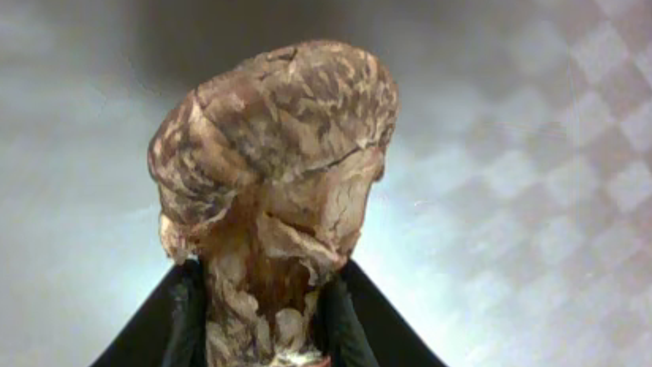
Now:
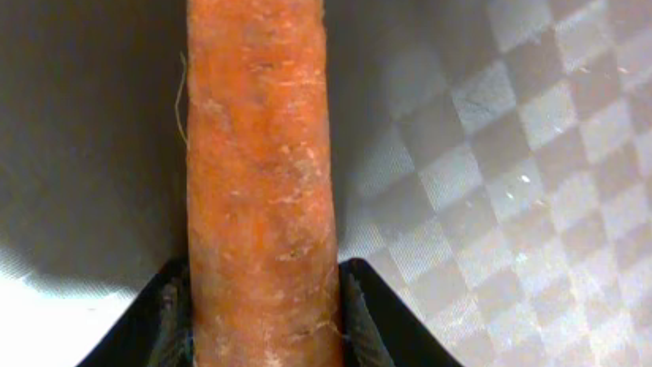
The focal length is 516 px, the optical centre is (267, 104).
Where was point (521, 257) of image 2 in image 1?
out of view
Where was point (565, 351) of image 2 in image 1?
out of view
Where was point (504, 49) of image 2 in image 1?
out of view
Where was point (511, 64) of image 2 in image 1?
out of view
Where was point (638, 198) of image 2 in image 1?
out of view
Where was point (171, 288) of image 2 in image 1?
on the gripper
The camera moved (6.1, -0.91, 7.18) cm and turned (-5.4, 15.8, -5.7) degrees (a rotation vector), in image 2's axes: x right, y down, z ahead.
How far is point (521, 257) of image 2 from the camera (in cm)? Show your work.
In image 1: out of view, so can't triangulate
Depth ≈ 12.0 cm
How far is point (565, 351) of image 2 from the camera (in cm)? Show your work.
In image 1: out of view, so can't triangulate
Depth ≈ 13.7 cm
